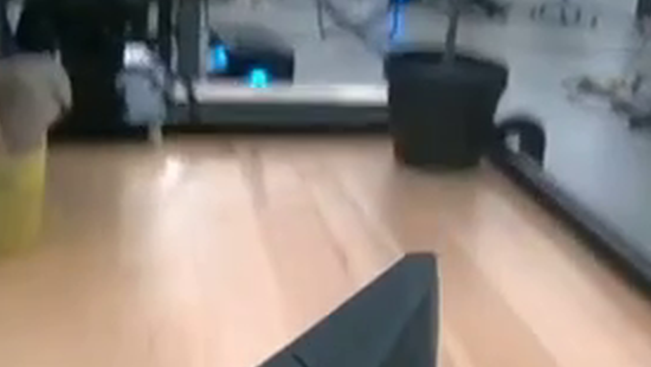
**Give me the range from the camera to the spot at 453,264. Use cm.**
Depth: 49.9 centimeters.

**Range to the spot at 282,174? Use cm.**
Looks like 63.4 centimeters.

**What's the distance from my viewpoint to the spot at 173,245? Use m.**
Its depth is about 0.512 meters.

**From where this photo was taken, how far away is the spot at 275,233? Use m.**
I'd estimate 0.535 meters.

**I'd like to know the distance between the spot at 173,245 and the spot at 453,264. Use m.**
0.177 meters or so.

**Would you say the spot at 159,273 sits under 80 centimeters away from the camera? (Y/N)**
Y

